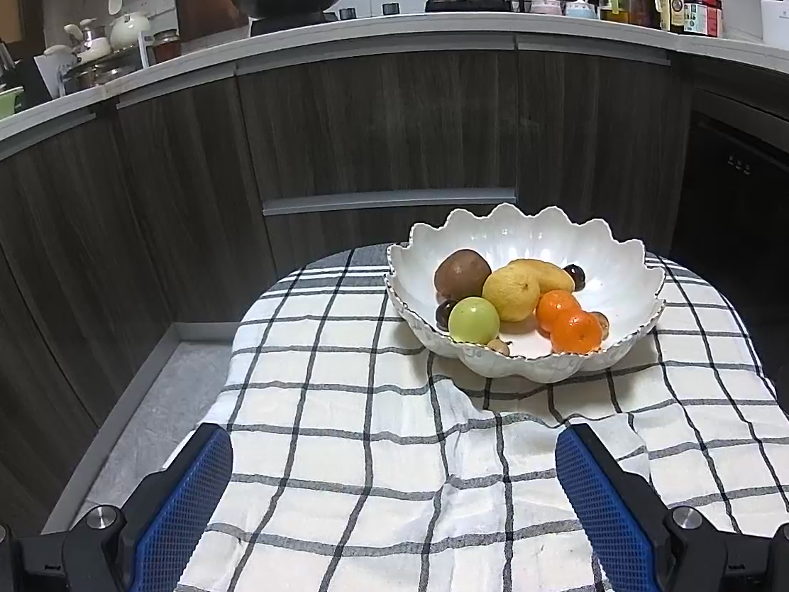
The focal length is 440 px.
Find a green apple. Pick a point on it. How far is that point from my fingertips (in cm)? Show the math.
Where the fingertips would meet: at (392, 422), depth ≈ 13.1 cm
Green apple: at (473, 319), depth ≈ 39.0 cm
Forward = object depth − fingertip depth = 39.0 − 13.1 = 25.9 cm
Right of the fingertips ≈ 7.3 cm
Down from the fingertips ≈ -2.6 cm
Total distance = √(forward² + right² + down²) = √(25.9² + 7.3² + (-2.6)²) = 27.0 cm
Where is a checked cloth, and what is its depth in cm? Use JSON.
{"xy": [385, 507], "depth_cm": 28.3}
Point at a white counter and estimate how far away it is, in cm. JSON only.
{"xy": [370, 28], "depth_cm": 72.7}
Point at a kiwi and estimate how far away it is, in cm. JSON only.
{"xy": [462, 272], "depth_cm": 44.4}
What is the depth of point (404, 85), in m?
0.812
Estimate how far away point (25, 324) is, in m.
0.646
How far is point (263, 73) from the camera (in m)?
0.806
